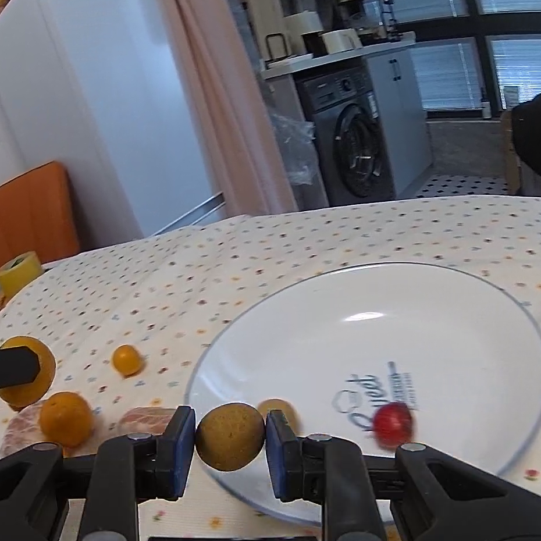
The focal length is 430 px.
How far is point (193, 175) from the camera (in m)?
1.240
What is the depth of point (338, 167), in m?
1.708
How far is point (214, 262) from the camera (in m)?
0.498
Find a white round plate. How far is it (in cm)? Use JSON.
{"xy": [483, 302], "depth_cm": 24.3}
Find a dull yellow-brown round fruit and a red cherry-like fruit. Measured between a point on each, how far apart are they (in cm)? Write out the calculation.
Dull yellow-brown round fruit: at (230, 436), depth ≈ 12.5 cm
Red cherry-like fruit: at (392, 423), depth ≈ 20.2 cm
Difference in the image plane ≈ 8.2 cm
Depth difference = 20.2 - 12.5 = 7.7 cm
Total distance = √(difference in the image plane² + depth difference²) = √(8.2² + 7.7²) = 11.2 cm
